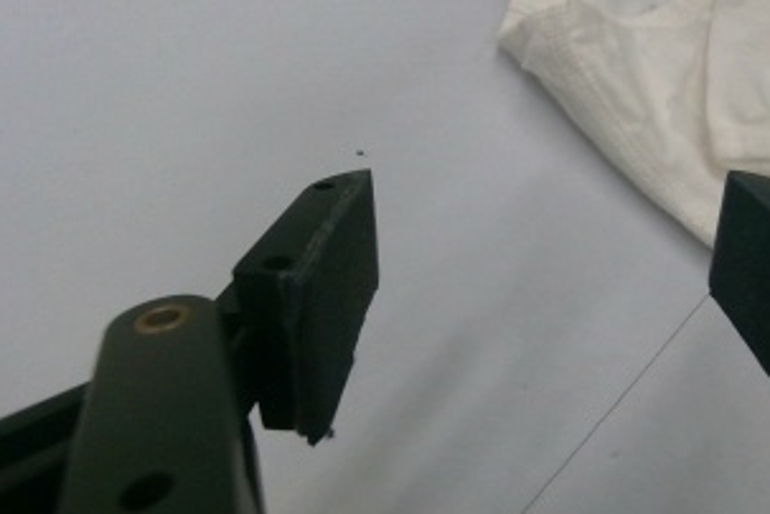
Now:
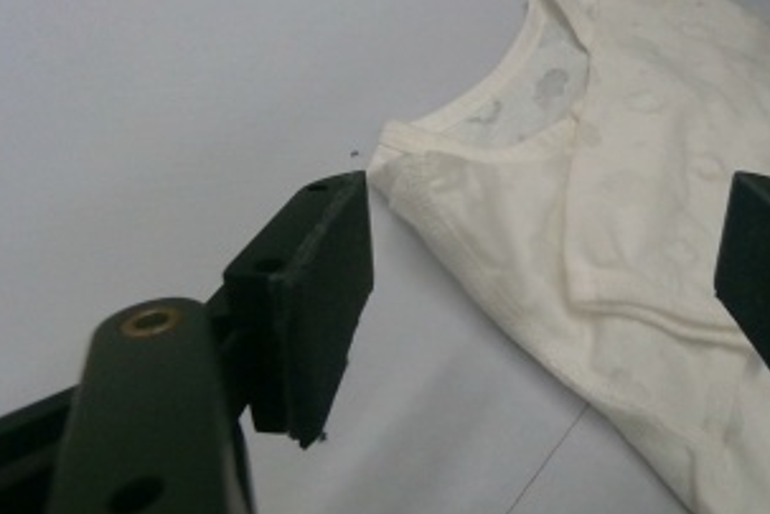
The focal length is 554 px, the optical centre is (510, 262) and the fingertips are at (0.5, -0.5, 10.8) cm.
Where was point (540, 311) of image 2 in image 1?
[683, 168]
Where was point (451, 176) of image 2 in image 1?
[590, 29]
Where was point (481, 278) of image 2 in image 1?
[620, 133]
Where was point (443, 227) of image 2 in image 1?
[582, 80]
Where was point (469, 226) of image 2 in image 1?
[609, 78]
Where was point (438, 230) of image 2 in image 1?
[576, 84]
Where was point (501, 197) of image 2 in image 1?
[637, 59]
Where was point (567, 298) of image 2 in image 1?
[711, 158]
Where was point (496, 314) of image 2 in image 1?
[637, 173]
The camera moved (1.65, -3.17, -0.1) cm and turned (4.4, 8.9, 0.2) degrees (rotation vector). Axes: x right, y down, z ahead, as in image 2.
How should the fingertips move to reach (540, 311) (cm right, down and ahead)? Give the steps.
Same point in image 1: (683, 168)
Lens distortion: small
Without the rotation = (683, 168) rotated by (-4.4, -8.9, -0.2) degrees = (591, 213)
Disparity in y = 213 - 311 = -98 px
Pixels from centre = 213 - 262 = -49 px
Depth = (focal length * move down - pixels from centre * move ahead) / disparity = (554 * (-3.17) - (-49) * (-0.1)) / (-98) = (-1756.18 - 4.9) / (-98) = -1761.08 / (-98) = 18.0 cm
Right of the camera = (x - centre x) * depth / focal length = (540 - 510) * 18.0 / 554 = 1.0 cm
Down from the camera = (y - centre y) * depth / focal length = (311 - 262) * 18.0 / 554 = 1.6 cm
Offset = (right, down, depth) - fingertips = (1.0, 1.6, 18.0) - (0.5, -0.5, 10.8) = (0.5, 2.1, 7.2) cm
Would closing now pinch that exact spot? no
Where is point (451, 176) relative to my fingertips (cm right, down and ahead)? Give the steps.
Same point in image 1: (590, 29)
Lens distortion: small
Without the rotation = (590, 29) rotated by (-4.4, -8.9, -0.2) degrees = (502, 80)
Disparity in y = 80 - 176 = -96 px
Pixels from centre = 80 - 262 = -182 px
Depth = (focal length * move down - pixels from centre * move ahead) / disparity = (554 * (-3.17) - (-182) * (-0.1)) / (-96) = (-1756.18 - 18.2) / (-96) = -1774.38 / (-96) = 18.5 cm
Right of the camera = (x - centre x) * depth / focal length = (451 - 510) * 18.5 / 554 = -2.0 cm
Down from the camera = (y - centre y) * depth / focal length = (176 - 262) * 18.5 / 554 = -2.9 cm
Offset = (right, down, depth) - fingertips = (-2.0, -2.9, 18.5) - (0.5, -0.5, 10.8) = (-2.5, -2.4, 7.7) cm
Would closing now pinch that exact spot? no
